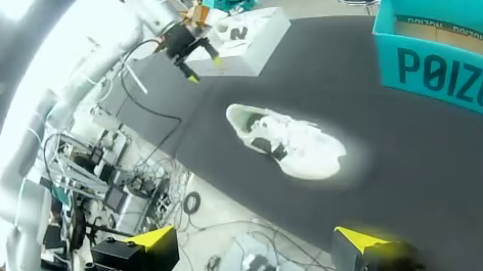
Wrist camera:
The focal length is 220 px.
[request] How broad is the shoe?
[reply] approx. 0.093 m
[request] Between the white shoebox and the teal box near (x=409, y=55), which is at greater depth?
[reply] the white shoebox
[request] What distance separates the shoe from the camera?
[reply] approx. 0.402 m
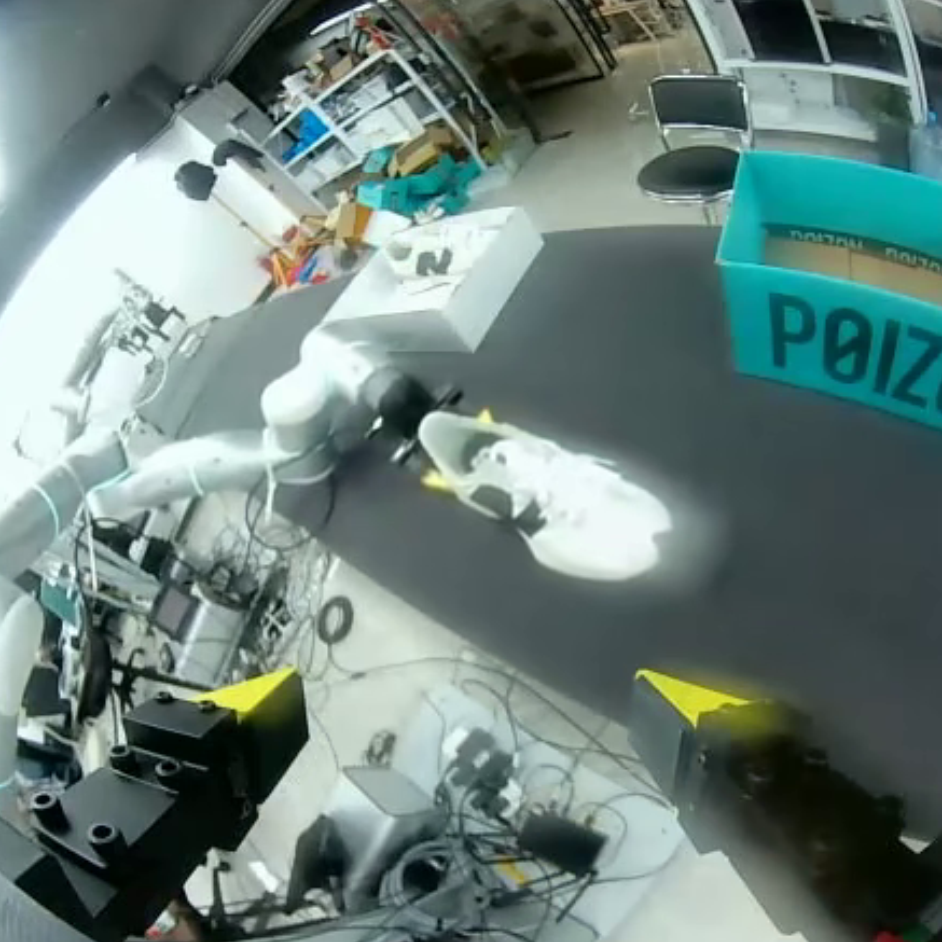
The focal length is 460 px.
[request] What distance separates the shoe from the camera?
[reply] approx. 0.394 m
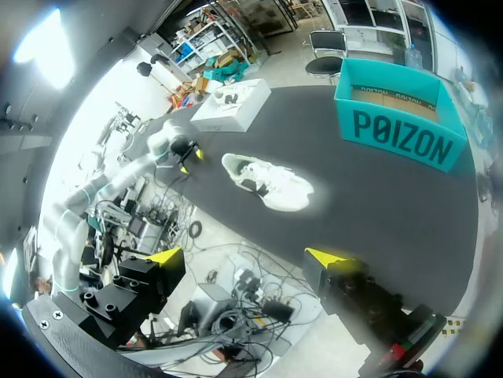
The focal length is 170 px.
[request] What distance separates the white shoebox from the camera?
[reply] approx. 0.907 m
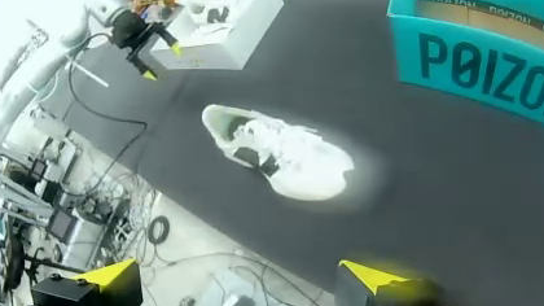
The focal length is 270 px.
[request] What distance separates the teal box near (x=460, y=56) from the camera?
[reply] approx. 0.294 m
